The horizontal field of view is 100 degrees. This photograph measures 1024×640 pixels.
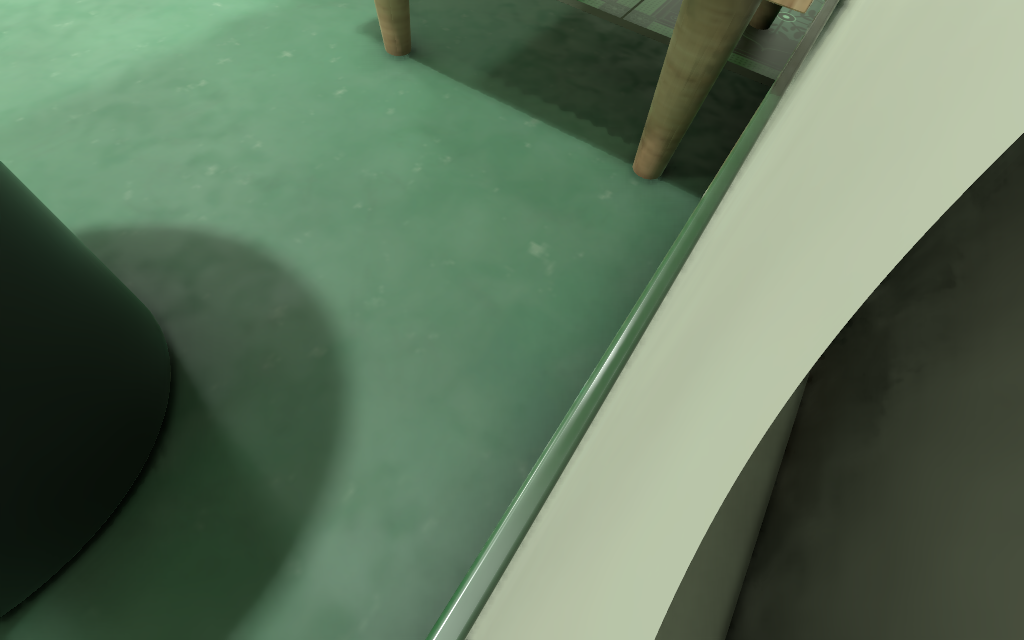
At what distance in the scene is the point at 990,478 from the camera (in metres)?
0.12

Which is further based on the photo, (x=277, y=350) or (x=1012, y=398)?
(x=277, y=350)

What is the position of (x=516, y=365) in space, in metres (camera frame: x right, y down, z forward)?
(0.003, 0.026, 0.251)

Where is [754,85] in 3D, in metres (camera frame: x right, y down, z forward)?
(0.237, -0.229, 0.424)

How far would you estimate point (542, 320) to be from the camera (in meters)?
0.27

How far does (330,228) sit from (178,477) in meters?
0.17

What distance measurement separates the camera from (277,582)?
0.19 meters

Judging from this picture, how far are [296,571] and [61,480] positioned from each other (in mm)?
95

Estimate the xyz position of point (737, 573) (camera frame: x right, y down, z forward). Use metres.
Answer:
(0.106, 0.119, 0.204)

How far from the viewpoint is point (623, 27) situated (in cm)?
46.1

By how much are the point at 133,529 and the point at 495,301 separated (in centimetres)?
20.6

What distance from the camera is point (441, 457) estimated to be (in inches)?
8.71

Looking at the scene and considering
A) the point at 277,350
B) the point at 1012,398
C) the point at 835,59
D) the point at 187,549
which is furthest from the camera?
the point at 277,350

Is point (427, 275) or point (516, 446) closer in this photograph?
point (516, 446)

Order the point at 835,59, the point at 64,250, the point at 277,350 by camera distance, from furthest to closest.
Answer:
the point at 277,350
the point at 64,250
the point at 835,59

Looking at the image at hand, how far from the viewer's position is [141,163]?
12.08 inches

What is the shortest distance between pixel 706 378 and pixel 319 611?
21.8 centimetres

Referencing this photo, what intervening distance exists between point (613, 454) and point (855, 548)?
0.528ft

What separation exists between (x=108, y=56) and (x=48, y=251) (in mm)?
330

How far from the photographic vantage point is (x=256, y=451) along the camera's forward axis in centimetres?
21.6

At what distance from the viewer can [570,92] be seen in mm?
393

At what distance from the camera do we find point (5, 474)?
144 mm

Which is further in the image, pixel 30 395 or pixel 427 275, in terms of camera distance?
pixel 427 275
